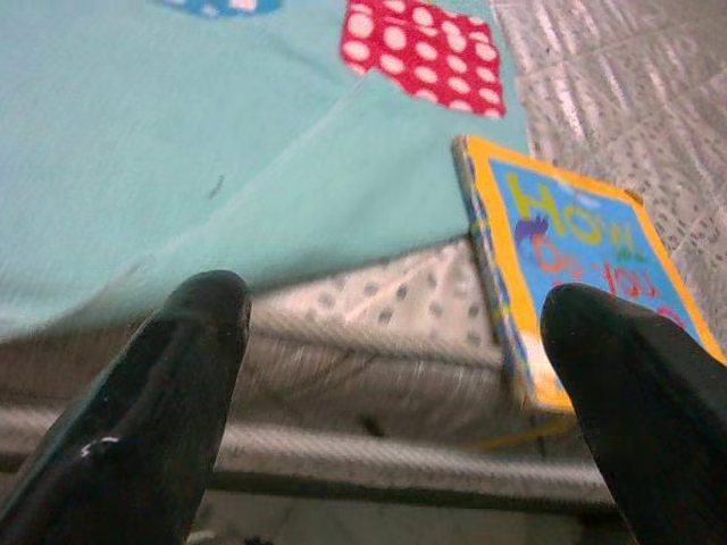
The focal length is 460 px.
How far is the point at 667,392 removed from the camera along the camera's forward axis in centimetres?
6.4

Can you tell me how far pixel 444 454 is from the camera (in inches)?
10.14

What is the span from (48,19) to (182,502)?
277mm

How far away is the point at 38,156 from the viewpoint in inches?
7.77

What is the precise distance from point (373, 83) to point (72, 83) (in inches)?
7.01

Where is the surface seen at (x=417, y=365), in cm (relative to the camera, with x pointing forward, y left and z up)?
(21.7, -2.3, -4.2)

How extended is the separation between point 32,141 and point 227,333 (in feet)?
0.595

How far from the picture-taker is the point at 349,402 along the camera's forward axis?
0.220 metres

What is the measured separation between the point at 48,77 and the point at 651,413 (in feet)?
0.897

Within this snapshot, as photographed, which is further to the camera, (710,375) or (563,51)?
(563,51)

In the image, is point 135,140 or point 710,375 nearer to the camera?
point 710,375

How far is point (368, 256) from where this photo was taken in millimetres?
231

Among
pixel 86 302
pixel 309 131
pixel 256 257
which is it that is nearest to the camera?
pixel 86 302

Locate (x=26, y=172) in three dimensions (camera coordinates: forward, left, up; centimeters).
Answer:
(19.1, 14.2, 4.3)

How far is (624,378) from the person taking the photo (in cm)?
7.3

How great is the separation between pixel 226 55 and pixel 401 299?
0.184m

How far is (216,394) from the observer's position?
7.9cm

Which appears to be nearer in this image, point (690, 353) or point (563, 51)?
point (690, 353)

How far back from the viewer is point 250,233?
0.683ft

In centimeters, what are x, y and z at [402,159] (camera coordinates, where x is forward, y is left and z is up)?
(28.2, -2.0, 7.0)

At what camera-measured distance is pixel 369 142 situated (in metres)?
0.279

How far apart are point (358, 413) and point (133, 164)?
15.8cm

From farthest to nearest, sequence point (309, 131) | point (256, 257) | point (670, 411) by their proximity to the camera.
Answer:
1. point (309, 131)
2. point (256, 257)
3. point (670, 411)
